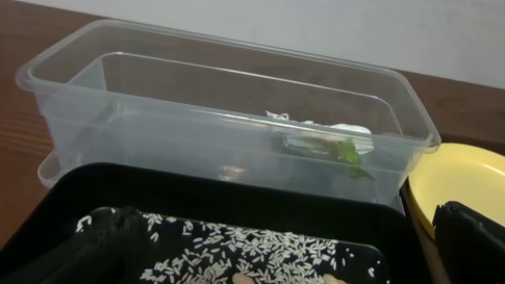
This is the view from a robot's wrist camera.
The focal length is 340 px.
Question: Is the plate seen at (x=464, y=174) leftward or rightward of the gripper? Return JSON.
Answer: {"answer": "right"}

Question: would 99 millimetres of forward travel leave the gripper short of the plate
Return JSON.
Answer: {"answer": true}

